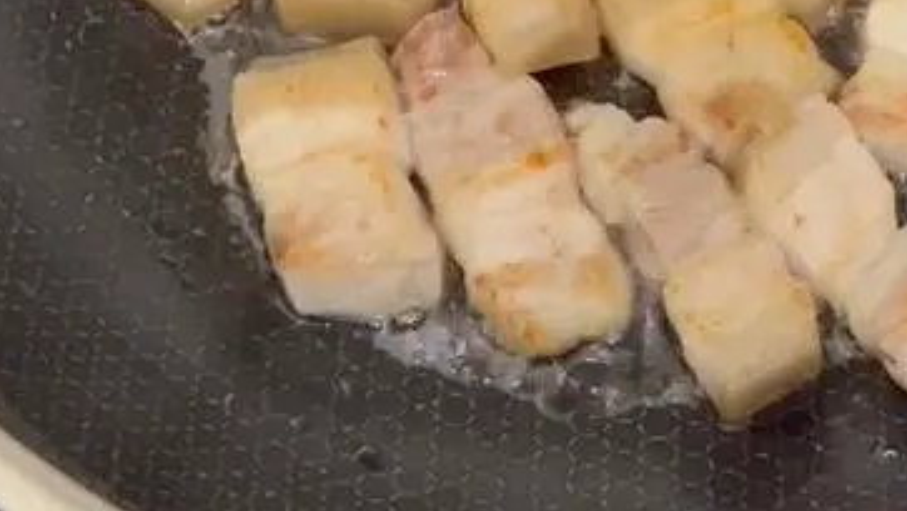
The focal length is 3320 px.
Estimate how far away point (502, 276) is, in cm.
47.2
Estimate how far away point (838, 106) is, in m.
0.490
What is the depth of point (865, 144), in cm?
49.0
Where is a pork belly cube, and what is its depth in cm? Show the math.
Pixel: (507, 196)
Edge pixels: (424, 18), (577, 344)
Size in pixels = √((577 - 424)² + (344 - 18)²) = 360 px
Actual size ≈ 5.2 cm
Distance = focal length · actual size / size in pixels = 3320 · 5.2 / 360 = 48.0 cm
